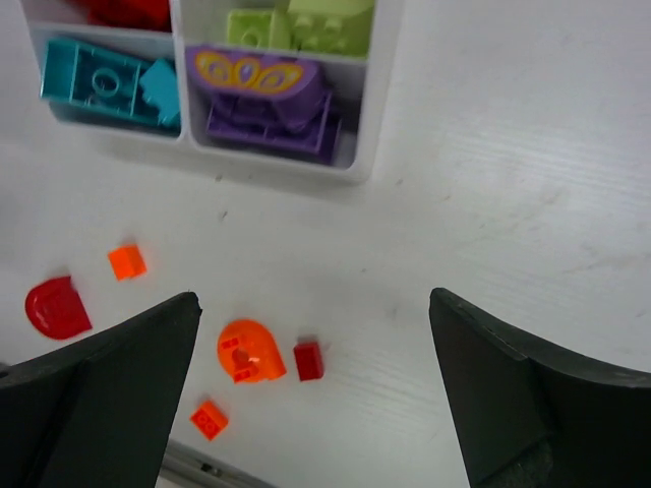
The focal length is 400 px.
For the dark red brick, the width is 0.018 metres.
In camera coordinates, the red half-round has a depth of 0.309 metres.
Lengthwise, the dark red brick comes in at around 0.026 metres.
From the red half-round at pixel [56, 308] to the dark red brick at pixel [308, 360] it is 0.204 metres.
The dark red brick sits 0.273 metres from the camera.
